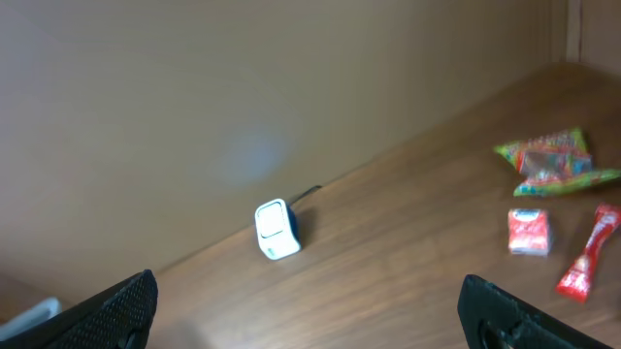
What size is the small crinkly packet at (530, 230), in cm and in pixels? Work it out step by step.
Physical span ≈ 7.3 cm
Edge pixels: (530, 209), (530, 254)
Apparent span = 254 - 209 = 45 px
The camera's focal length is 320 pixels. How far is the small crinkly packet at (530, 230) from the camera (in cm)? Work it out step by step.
Distance = focal length × physical span / apparent span = 320 × 7.3 / 45 = 51.9 cm
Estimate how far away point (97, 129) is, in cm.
67.0
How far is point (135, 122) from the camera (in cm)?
67.5
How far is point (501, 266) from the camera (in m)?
0.52
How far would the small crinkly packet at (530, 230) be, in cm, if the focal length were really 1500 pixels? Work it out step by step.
Distance = focal length × physical span / apparent span = 1500 × 7.3 / 45 = 243.3 cm
